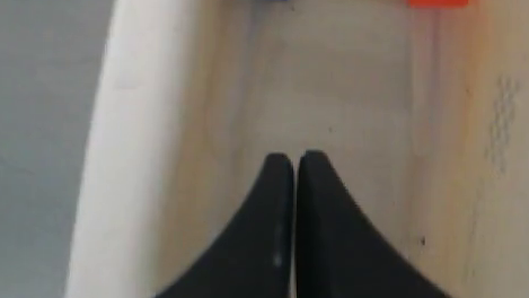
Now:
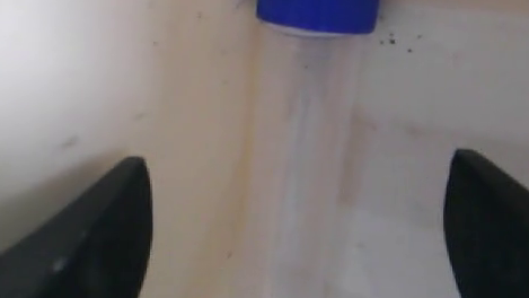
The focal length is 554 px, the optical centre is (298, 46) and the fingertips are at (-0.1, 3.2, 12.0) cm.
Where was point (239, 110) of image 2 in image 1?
[221, 33]
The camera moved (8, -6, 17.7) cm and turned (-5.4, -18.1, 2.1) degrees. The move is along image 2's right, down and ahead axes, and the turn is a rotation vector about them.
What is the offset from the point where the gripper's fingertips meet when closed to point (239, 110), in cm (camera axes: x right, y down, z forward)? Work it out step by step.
Same point in image 1: (221, 33)
Lens distortion: small
With the camera's turn undone = (221, 33) rotated by (5.4, 18.1, -2.1) degrees = (396, -21)
Shift in x = 396 - 239 = 157 px
Pixels from centre = 396 - 298 = 98 px
Depth = (focal length × move right - pixels from centre × move ahead) / shift = (554 × 8 - 98 × 17.7) / 157 = (4432 - 1734.6) / 157 = 2697.4 / 157 = 17.2 cm
Right of the camera = (x - centre x) × depth / focal length = (239 - 298) × 17.2 / 554 = -1.8 cm
Down from the camera = (y - centre y) × depth / focal length = (110 - 46) × 17.2 / 554 = 2.0 cm
From the fingertips = (right, down, depth) - fingertips = (-1.8, 2.0, 17.2) - (-0.1, 3.2, 12.0) = (-1.7, -1.2, 5.2) cm
Between the fingers? no
